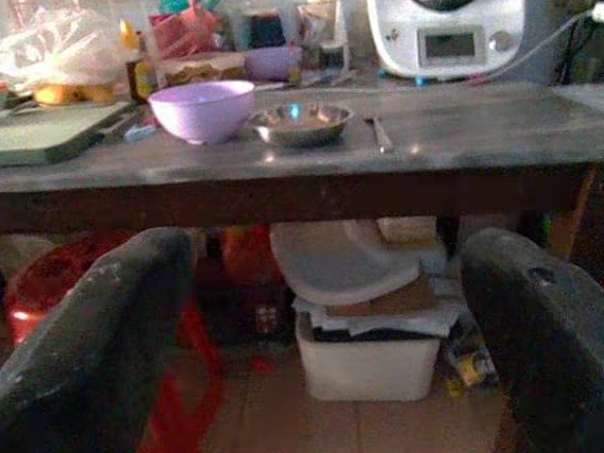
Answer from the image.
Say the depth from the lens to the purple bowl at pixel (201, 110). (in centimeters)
52.3
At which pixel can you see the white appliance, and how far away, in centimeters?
(447, 20), 81.6 cm
